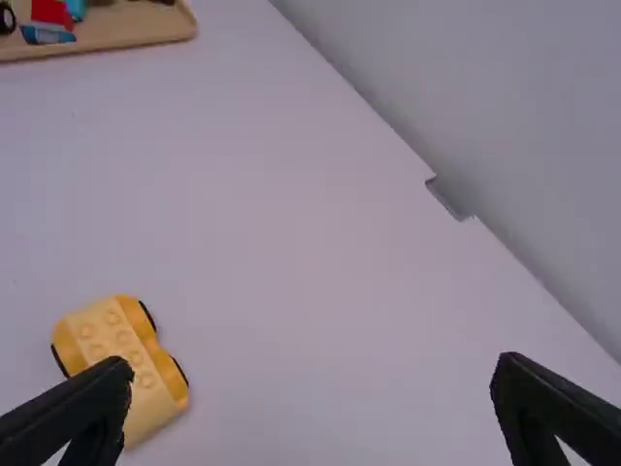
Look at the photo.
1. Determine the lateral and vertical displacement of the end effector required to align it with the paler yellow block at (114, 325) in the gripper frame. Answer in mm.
130 millimeters left and 87 millimeters down.
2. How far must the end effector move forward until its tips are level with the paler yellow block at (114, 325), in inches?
5.0 inches.
